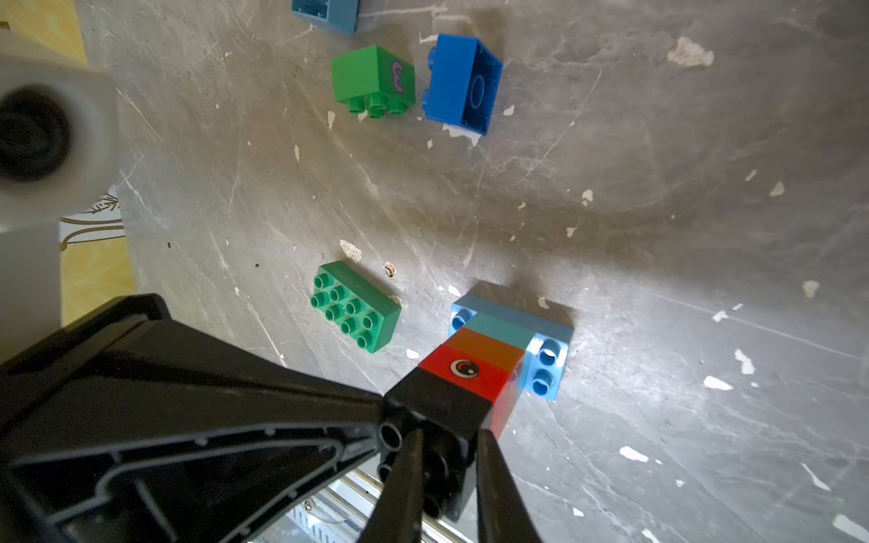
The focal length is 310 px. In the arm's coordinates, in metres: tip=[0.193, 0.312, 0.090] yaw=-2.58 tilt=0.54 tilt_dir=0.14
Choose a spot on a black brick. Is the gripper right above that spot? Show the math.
Black brick: pixel (441, 404)
Going straight down, the gripper lands at: (446, 447)
Gap right in the picture: about -0.001 m
Gap up in the picture: about 0.015 m
Picture right, in the arm's axes = (cos(yaw), sin(yaw)) = (cos(-2.58), sin(-2.58)) = (-0.846, -0.533)
Picture up, in the arm's axes = (-sin(yaw), cos(yaw)) = (0.533, -0.846)
Move = gap right * picture right + gap up * picture up = -0.001 * (-0.846, -0.533) + 0.015 * (0.533, -0.846) = (0.009, -0.012) m
New position = tip + move = (0.193, 0.312) + (0.009, -0.012) = (0.202, 0.300) m
Distance to move = sqrt(0.009^2 + (-0.012)^2) = 0.015 m
Lined up (within 0.02 m)? 0.015 < 0.02, so yes
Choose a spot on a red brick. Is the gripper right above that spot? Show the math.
Red brick: pixel (465, 372)
Going straight down, the gripper lands at: (446, 447)
Gap right in the picture: about -0.002 m
Gap up in the picture: about 0.014 m
Picture right, in the arm's axes = (cos(yaw), sin(yaw)) = (cos(-2.58), sin(-2.58)) = (-0.846, -0.533)
Picture up, in the arm's axes = (-sin(yaw), cos(yaw)) = (0.533, -0.846)
Move = gap right * picture right + gap up * picture up = -0.002 * (-0.846, -0.533) + 0.014 * (0.533, -0.846) = (0.009, -0.011) m
New position = tip + move = (0.193, 0.312) + (0.009, -0.011) = (0.202, 0.301) m
Distance to move = sqrt(0.009^2 + (-0.011)^2) = 0.014 m
Lined up (within 0.02 m)? 0.014 < 0.02, so yes
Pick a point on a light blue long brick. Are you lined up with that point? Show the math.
Light blue long brick: pixel (548, 362)
Going straight down, the gripper lands at: (446, 447)
Gap right in the picture: about 0.018 m
Gap up in the picture: about -0.002 m
Picture right, in the arm's axes = (cos(yaw), sin(yaw)) = (cos(-2.58), sin(-2.58)) = (-0.846, -0.533)
Picture up, in the arm's axes = (-sin(yaw), cos(yaw)) = (0.533, -0.846)
Move = gap right * picture right + gap up * picture up = 0.018 * (-0.846, -0.533) + (-0.002) * (0.533, -0.846) = (-0.016, -0.008) m
New position = tip + move = (0.193, 0.312) + (-0.016, -0.008) = (0.177, 0.304) m
Distance to move = sqrt((-0.016)^2 + (-0.008)^2) = 0.018 m
Lined up (within 0.02 m)? 0.018 < 0.02, so yes
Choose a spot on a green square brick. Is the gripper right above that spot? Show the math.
Green square brick: pixel (372, 79)
Going straight down, the gripper lands at: (446, 447)
Gap right in the picture: about -0.070 m
Gap up in the picture: about 0.118 m
Picture right, in the arm's axes = (cos(yaw), sin(yaw)) = (cos(-2.58), sin(-2.58)) = (-0.846, -0.533)
Picture up, in the arm's axes = (-sin(yaw), cos(yaw)) = (0.533, -0.846)
Move = gap right * picture right + gap up * picture up = -0.070 * (-0.846, -0.533) + 0.118 * (0.533, -0.846) = (0.122, -0.063) m
New position = tip + move = (0.193, 0.312) + (0.122, -0.063) = (0.315, 0.249) m
Distance to move = sqrt(0.122^2 + (-0.063)^2) = 0.137 m
Lined up (within 0.02 m)? 0.137 >= 0.02, so no
